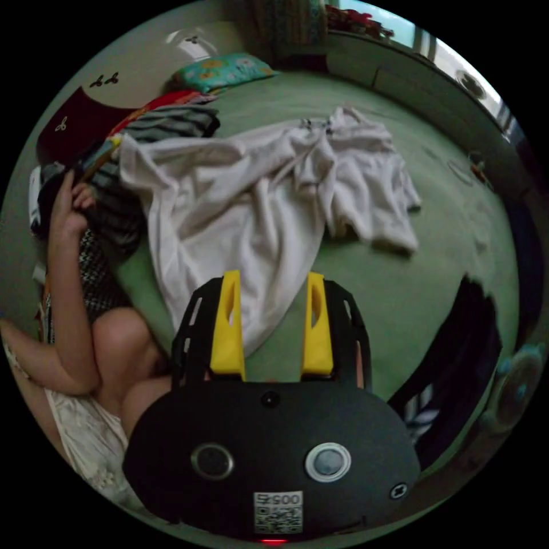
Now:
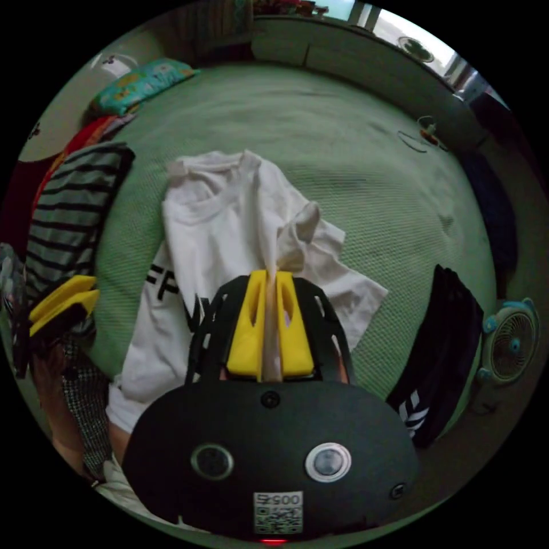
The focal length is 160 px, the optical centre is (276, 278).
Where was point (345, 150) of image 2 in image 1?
[398, 169]
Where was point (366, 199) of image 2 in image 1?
[408, 209]
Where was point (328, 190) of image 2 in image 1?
[377, 193]
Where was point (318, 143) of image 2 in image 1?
[376, 158]
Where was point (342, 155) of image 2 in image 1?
[394, 172]
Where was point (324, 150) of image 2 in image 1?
[380, 164]
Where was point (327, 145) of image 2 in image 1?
[383, 161]
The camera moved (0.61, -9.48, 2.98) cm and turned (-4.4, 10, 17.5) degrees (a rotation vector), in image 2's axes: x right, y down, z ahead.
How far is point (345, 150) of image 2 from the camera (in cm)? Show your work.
Match in image 1: (398, 169)
Lens distortion: too large to triangulate
Depth by eye ~ 29.5 cm
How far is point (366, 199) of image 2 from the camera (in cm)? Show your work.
Match in image 1: (408, 209)
Lens distortion: too large to triangulate
Depth by eye ~ 27.0 cm
